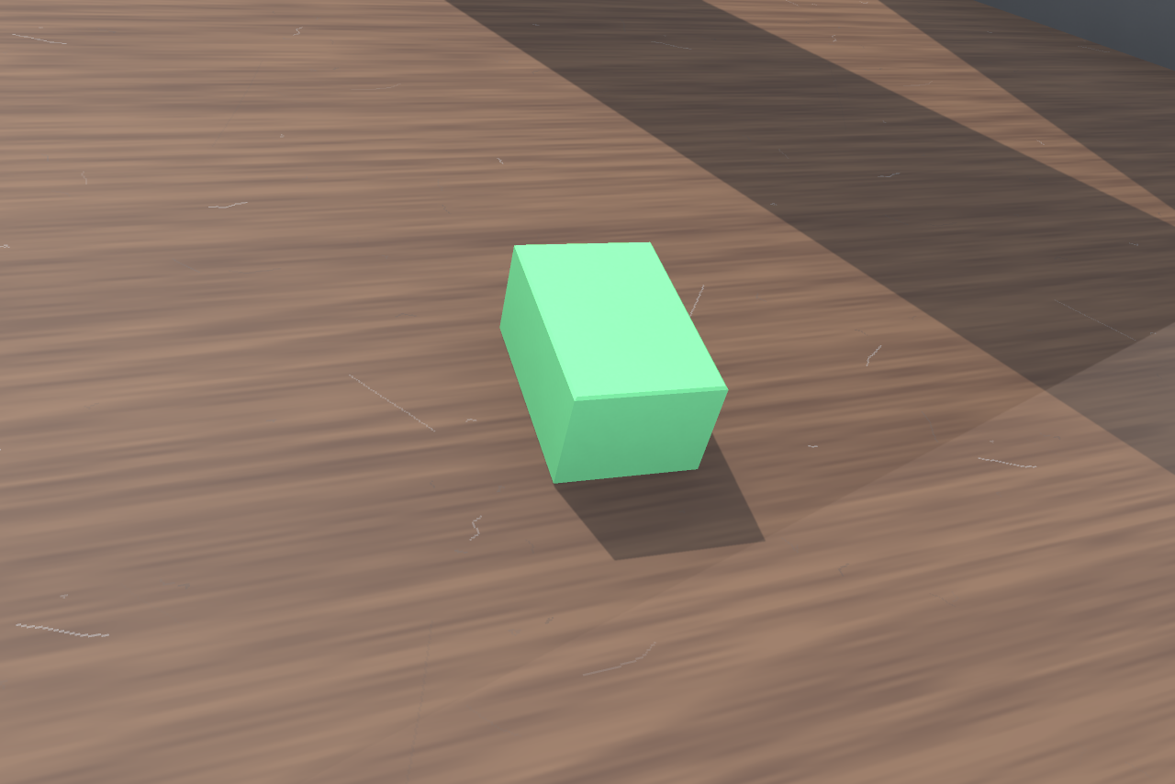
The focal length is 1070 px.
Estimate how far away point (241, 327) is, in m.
0.22
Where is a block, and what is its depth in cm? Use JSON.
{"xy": [608, 361], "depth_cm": 19.8}
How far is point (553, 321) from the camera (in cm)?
20.3
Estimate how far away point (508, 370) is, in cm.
22.5
